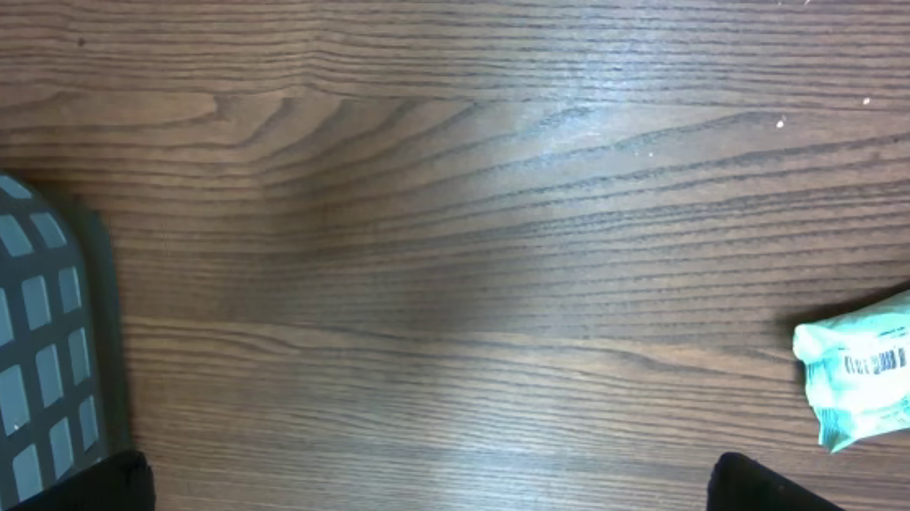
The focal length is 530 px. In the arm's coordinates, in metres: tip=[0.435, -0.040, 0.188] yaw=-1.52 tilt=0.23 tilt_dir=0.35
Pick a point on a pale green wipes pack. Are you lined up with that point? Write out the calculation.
Pale green wipes pack: at (868, 350)
Where the gripper would land: (446, 272)
Offset right in the image ≈ 0.214 m
Offset up in the image ≈ -0.033 m
Image right, in the arm's axes = (cos(yaw), sin(yaw)) = (cos(-1.52), sin(-1.52)) = (0.051, -0.999)
Image up, in the arm's axes = (-sin(yaw), cos(yaw)) = (0.999, 0.051)
Move = offset right × image right + offset up × image up = 0.214 × (0.051, -0.999) + (-0.033) × (0.999, 0.051) = (-0.022, -0.215) m
Goal = tip + move = (0.435, -0.040) + (-0.022, -0.215) = (0.413, -0.255) m
Length of the move = √((-0.022)² + (-0.215)²) = 0.216 m
Lined up (within 0.02 m)? 0.216 ≥ 0.02, so no
